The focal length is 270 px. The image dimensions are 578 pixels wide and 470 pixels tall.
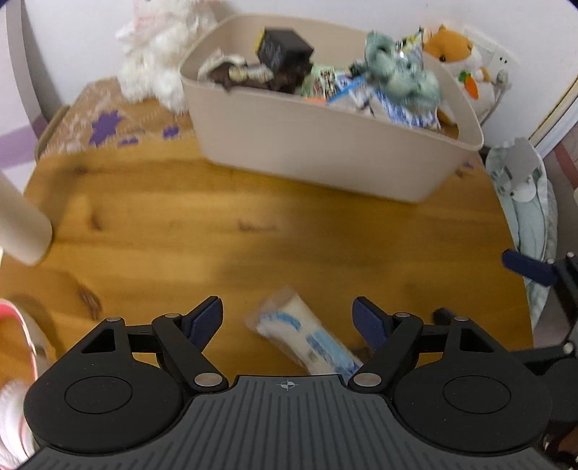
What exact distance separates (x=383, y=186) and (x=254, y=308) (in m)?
0.178

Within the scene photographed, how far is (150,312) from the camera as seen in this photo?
21.3cm

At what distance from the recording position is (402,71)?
0.196 metres

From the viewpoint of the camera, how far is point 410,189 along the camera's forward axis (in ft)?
0.867

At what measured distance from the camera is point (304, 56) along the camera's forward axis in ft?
0.671

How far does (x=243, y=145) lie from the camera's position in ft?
0.816

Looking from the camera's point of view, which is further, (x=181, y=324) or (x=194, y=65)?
(x=194, y=65)

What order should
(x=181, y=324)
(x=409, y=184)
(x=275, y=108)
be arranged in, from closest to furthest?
(x=181, y=324) → (x=275, y=108) → (x=409, y=184)

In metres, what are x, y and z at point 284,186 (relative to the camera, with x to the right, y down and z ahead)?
(-0.005, -0.055, 0.287)

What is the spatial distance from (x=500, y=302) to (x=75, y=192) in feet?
1.825

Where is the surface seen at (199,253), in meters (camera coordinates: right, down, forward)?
(-0.085, 0.014, 0.245)

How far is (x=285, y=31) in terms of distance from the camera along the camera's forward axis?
20.5cm

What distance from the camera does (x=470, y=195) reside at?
1.048 ft

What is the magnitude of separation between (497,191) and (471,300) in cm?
30.6

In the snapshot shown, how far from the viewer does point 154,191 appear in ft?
0.882

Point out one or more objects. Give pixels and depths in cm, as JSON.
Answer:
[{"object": "wooden table", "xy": [224, 217], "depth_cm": 26.4}]

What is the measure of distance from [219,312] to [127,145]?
0.964ft

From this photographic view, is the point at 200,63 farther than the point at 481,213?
No
